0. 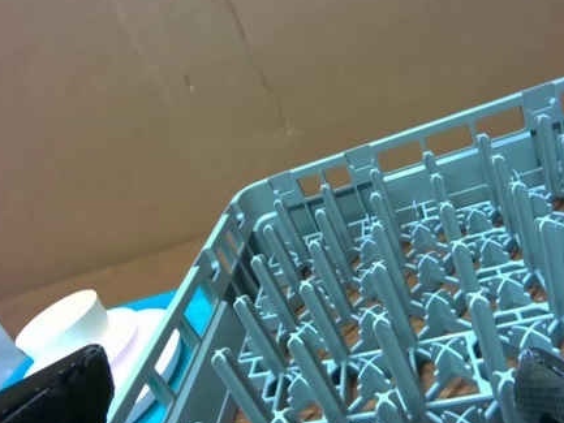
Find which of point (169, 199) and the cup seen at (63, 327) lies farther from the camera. The more distant is point (169, 199).
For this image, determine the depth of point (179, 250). Approximately 71 centimeters.
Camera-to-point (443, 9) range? It's about 48 centimeters away.
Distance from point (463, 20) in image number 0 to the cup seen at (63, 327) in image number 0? I'd say 53 centimeters.
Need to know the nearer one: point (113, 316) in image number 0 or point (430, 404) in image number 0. Point (430, 404) in image number 0, I think.
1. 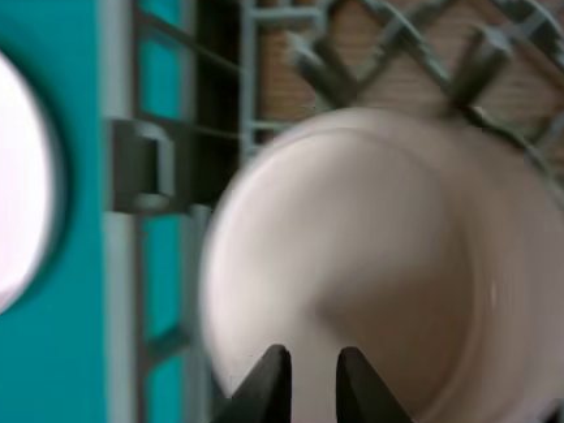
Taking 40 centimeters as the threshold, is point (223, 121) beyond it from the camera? No.
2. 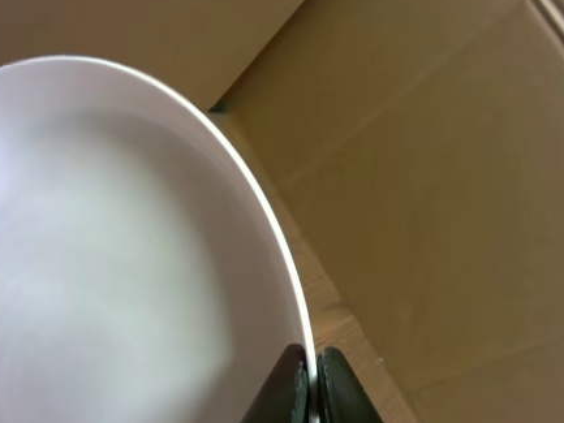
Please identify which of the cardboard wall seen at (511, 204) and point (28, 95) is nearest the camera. Going with point (28, 95).
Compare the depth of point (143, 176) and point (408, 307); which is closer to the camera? Point (143, 176) is in front.
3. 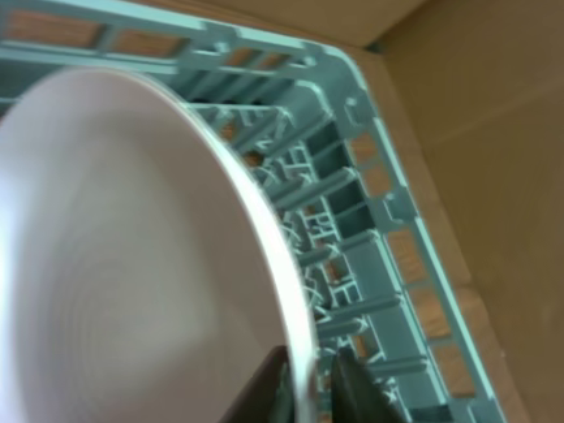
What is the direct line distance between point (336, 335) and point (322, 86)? 22 centimeters or so.
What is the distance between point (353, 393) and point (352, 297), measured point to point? Just about 32 centimeters.
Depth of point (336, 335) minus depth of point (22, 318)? It's 15 centimeters deeper.
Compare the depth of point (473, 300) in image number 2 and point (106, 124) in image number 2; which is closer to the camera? Point (106, 124) in image number 2 is closer to the camera.
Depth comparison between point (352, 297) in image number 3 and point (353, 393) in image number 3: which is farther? That's point (352, 297) in image number 3.
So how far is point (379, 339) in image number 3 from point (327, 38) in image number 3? The distance is about 40 centimeters.
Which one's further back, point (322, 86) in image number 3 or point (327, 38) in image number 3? My answer is point (327, 38) in image number 3.
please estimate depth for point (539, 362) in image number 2 About 50 centimeters from the camera.
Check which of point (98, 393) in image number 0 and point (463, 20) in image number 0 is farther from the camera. I think point (463, 20) in image number 0.
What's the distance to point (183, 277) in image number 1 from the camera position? It's about 17 centimeters away.
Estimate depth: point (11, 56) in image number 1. Close to 26 centimeters.
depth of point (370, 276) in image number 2 Looks like 62 centimeters.
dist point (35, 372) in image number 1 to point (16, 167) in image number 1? Straight line: 13 centimeters.
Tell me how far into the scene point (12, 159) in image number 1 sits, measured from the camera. The camera is 27 centimeters from point (12, 159) in image number 1.
